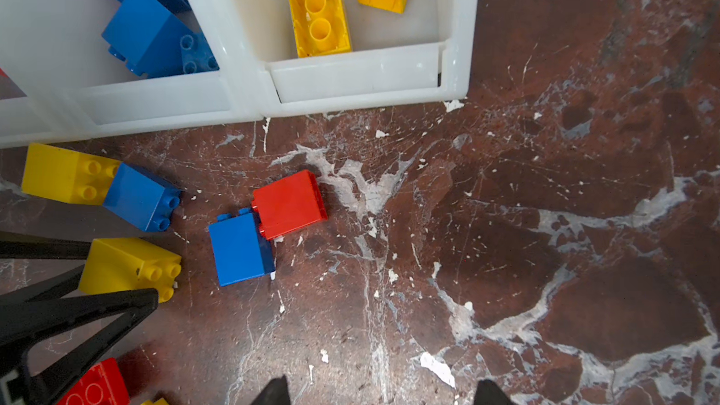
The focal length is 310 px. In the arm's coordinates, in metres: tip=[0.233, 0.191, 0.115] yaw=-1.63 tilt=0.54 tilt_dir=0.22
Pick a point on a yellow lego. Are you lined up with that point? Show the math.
Yellow lego: pixel (69, 176)
Where the gripper would land: (402, 307)
Gap right in the picture ≈ -0.210 m
Gap up in the picture ≈ 0.080 m
Picture right, in the arm's axes = (cos(yaw), sin(yaw)) = (cos(-1.63), sin(-1.63)) = (-0.059, -0.998)
Picture up, in the arm's axes = (-sin(yaw), cos(yaw)) = (0.998, -0.059)
Move = gap right × picture right + gap up × picture up = -0.210 × (-0.059, -0.998) + 0.080 × (0.998, -0.059) = (0.092, 0.205) m
New position = tip + move = (0.233, 0.191) + (0.092, 0.205) = (0.325, 0.396) m
Distance to move = √(0.092² + 0.205²) = 0.225 m
Lined up (within 0.02 m)? 0.225 ≥ 0.02, so no
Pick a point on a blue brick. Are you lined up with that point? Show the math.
Blue brick: pixel (240, 247)
Where the gripper would land: (402, 307)
Gap right in the picture ≈ -0.102 m
Gap up in the picture ≈ 0.037 m
Picture right, in the arm's axes = (cos(yaw), sin(yaw)) = (cos(-1.63), sin(-1.63)) = (-0.059, -0.998)
Picture up, in the arm's axes = (-sin(yaw), cos(yaw)) = (0.998, -0.059)
Move = gap right × picture right + gap up × picture up = -0.102 × (-0.059, -0.998) + 0.037 × (0.998, -0.059) = (0.043, 0.100) m
New position = tip + move = (0.233, 0.191) + (0.043, 0.100) = (0.276, 0.291) m
Distance to move = √(0.043² + 0.100²) = 0.109 m
Lined up (within 0.02 m)? 0.109 ≥ 0.02, so no
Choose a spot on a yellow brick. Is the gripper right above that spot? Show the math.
Yellow brick: pixel (127, 264)
Where the gripper would land: (402, 307)
Gap right in the picture ≈ -0.167 m
Gap up in the picture ≈ 0.027 m
Picture right, in the arm's axes = (cos(yaw), sin(yaw)) = (cos(-1.63), sin(-1.63)) = (-0.059, -0.998)
Picture up, in the arm's axes = (-sin(yaw), cos(yaw)) = (0.998, -0.059)
Move = gap right × picture right + gap up × picture up = -0.167 × (-0.059, -0.998) + 0.027 × (0.998, -0.059) = (0.037, 0.165) m
New position = tip + move = (0.233, 0.191) + (0.037, 0.165) = (0.270, 0.356) m
Distance to move = √(0.037² + 0.165²) = 0.169 m
Lined up (within 0.02 m)? 0.169 ≥ 0.02, so no
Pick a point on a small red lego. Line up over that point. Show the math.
Small red lego: pixel (289, 207)
Where the gripper would land: (402, 307)
Gap right in the picture ≈ -0.070 m
Gap up in the picture ≈ 0.060 m
Picture right, in the arm's axes = (cos(yaw), sin(yaw)) = (cos(-1.63), sin(-1.63)) = (-0.059, -0.998)
Picture up, in the arm's axes = (-sin(yaw), cos(yaw)) = (0.998, -0.059)
Move = gap right × picture right + gap up × picture up = -0.070 × (-0.059, -0.998) + 0.060 × (0.998, -0.059) = (0.064, 0.066) m
New position = tip + move = (0.233, 0.191) + (0.064, 0.066) = (0.297, 0.257) m
Distance to move = √(0.064² + 0.066²) = 0.092 m
Lined up to begin with (within 0.02 m)? 0.092 ≥ 0.02, so no
